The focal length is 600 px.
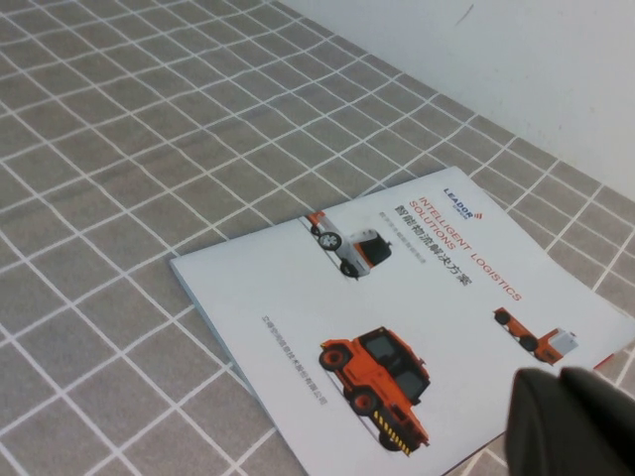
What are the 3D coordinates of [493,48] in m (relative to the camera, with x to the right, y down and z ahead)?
(0.182, -0.208, 0.622)

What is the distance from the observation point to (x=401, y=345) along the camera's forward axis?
405 millimetres

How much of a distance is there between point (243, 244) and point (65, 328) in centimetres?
13.4

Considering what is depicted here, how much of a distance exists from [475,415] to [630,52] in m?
0.379

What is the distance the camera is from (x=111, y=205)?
433mm

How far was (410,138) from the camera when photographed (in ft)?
1.970

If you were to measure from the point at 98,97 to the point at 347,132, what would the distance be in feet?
0.738

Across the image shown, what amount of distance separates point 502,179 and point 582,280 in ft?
0.429

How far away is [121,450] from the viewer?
31.3cm

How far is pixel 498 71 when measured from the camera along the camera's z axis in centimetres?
63.2

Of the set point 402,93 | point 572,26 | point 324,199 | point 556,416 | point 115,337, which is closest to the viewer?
point 556,416

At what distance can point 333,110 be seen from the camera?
60.0 cm

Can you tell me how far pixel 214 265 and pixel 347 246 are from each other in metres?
0.105

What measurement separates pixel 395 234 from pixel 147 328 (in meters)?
0.212

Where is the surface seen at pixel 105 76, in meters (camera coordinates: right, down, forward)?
(-0.185, -0.153, 0.534)

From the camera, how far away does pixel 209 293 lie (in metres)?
0.398

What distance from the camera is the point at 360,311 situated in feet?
1.368

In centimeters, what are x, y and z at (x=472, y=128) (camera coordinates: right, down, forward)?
(16.7, -13.1, 64.5)

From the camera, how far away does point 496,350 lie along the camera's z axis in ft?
1.386

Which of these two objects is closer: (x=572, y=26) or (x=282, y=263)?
(x=282, y=263)

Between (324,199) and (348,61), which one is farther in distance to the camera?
(348,61)

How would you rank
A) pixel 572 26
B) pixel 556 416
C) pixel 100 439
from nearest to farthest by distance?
pixel 556 416 < pixel 100 439 < pixel 572 26

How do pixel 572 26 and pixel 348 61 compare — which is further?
pixel 348 61
